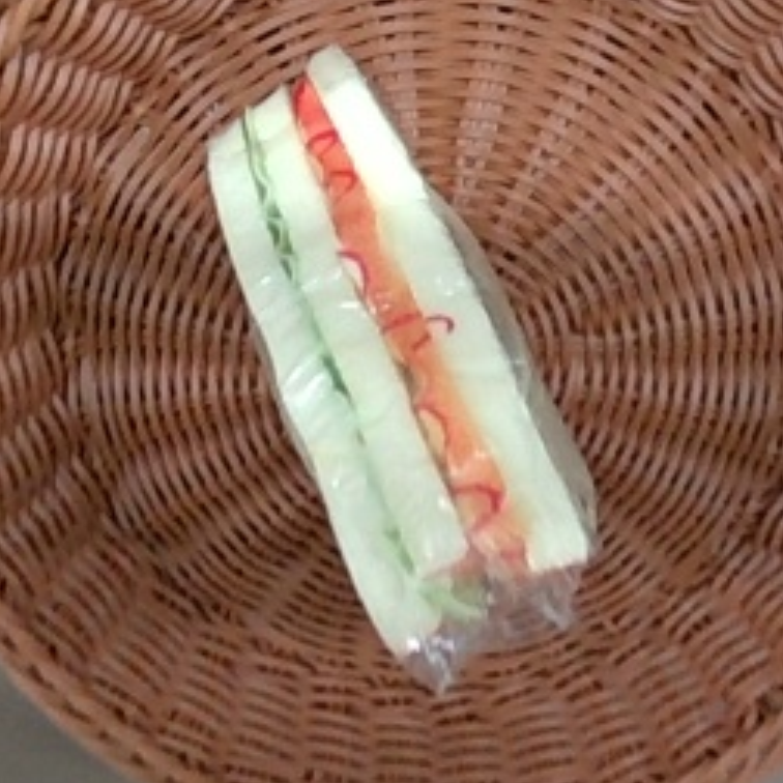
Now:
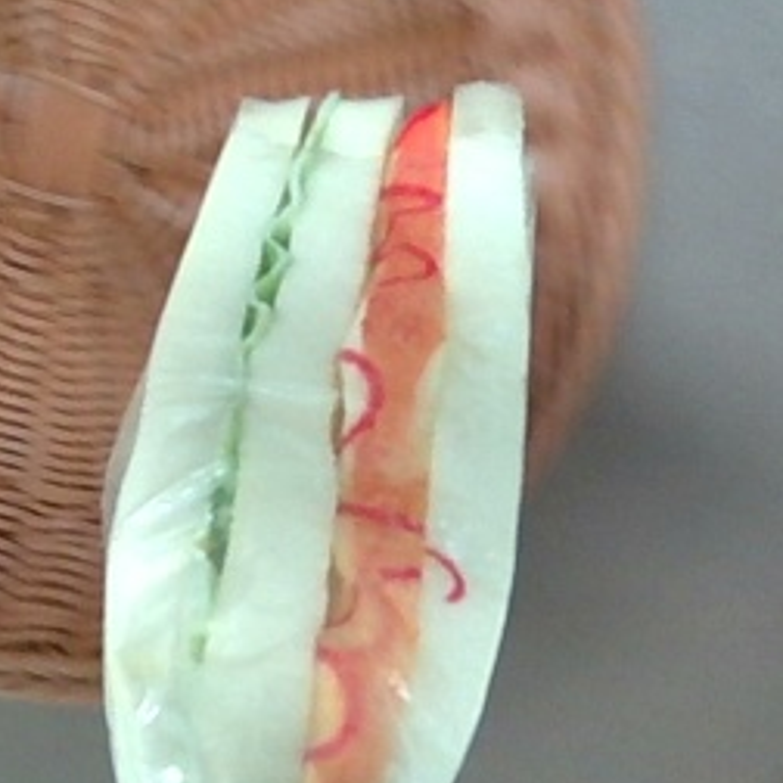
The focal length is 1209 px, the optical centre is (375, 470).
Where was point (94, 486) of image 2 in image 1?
[534, 644]
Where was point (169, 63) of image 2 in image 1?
[500, 258]
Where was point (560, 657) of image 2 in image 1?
out of view
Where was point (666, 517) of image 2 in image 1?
out of view
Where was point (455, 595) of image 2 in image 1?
moved
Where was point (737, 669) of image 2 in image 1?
out of view
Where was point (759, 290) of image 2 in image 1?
out of view
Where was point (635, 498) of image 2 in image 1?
out of view
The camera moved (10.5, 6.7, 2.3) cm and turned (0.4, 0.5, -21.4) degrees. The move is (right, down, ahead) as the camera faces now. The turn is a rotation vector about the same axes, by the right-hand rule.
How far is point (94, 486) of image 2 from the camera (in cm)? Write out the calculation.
Same point in image 1: (534, 644)
Lens distortion: small
With the camera's turn undone = (534, 644) rotated by (-0.4, -0.5, 21.4) degrees = (448, 696)
Shift in x = 448 - 94 = 354 px
Pixels from centre = 448 - 375 = 73 px
Depth = (focal length * move right - pixels from centre * move ahead) / shift = (1209 * 10.5 - 73 * 2.3) / 354 = (12694.5 - 167.9) / 354 = 12526.6 / 354 = 35.4 cm
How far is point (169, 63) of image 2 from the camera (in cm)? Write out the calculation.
Same point in image 1: (500, 258)
Lens distortion: small
With the camera's turn undone = (500, 258) rotated by (-0.4, -0.5, 21.4) degrees = (556, 325)
Shift in x = 556 - 169 = 387 px
Pixels from centre = 556 - 375 = 181 px
Depth = (focal length * move right - pixels from centre * move ahead) / shift = (1209 * 10.5 - 181 * 2.3) / 387 = (12694.5 - 416.3) / 387 = 12278.2 / 387 = 31.7 cm
